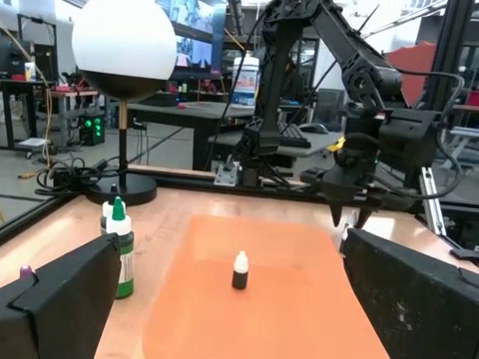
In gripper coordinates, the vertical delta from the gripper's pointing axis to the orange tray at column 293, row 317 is 8.4 inches down.
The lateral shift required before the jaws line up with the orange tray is 3.8 inches right.
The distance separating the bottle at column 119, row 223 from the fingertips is 10.5 inches.
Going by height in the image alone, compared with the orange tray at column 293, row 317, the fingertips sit higher.
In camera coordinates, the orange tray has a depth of 14.4 inches.
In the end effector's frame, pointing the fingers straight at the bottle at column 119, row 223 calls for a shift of 3.9 inches left and 4.3 inches down.
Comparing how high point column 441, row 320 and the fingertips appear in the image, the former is lower.
